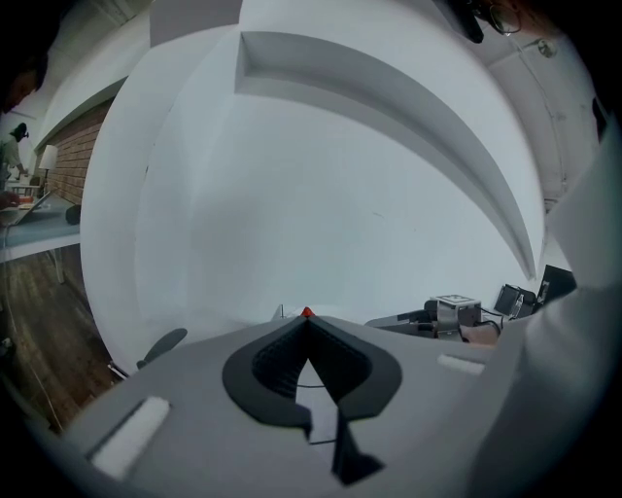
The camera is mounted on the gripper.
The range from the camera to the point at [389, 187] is 42.1 cm.
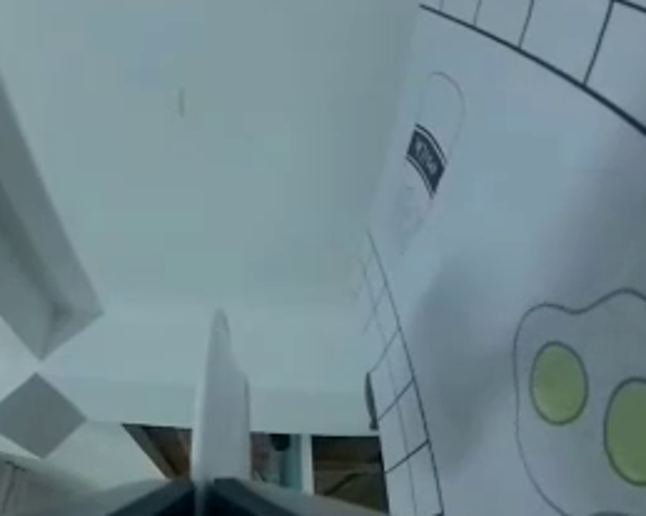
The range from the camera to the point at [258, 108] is 54.4 cm.
